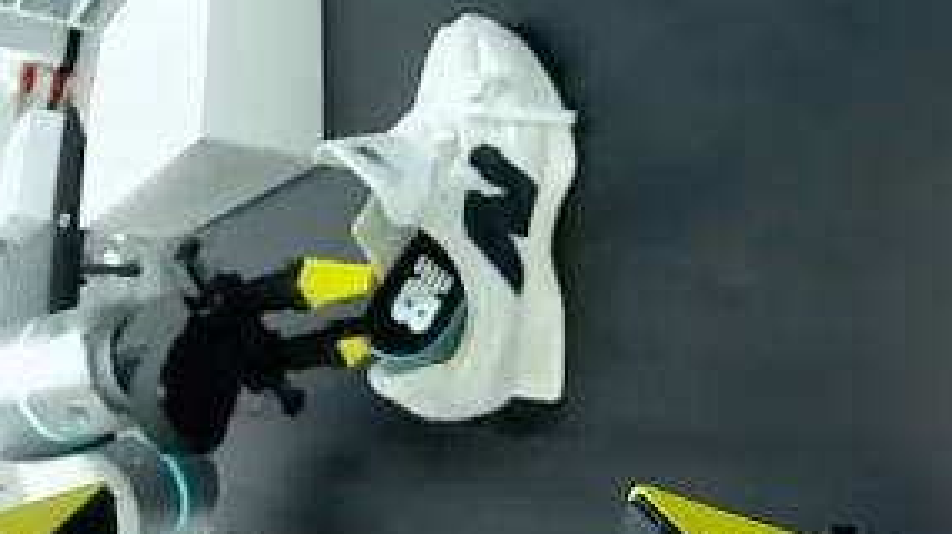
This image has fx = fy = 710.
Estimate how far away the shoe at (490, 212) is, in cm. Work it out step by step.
Actual span ≈ 14.3 cm
Endpoints: (357, 245), (565, 195)
Span in the image = √((565 - 357)² + (245 - 195)²) = 214 px
Depth = focal length · actual span / span in the image = 710 · 14.3 / 214 = 47.4 cm
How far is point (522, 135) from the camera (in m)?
0.45
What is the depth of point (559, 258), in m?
0.47
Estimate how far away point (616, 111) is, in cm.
44.5
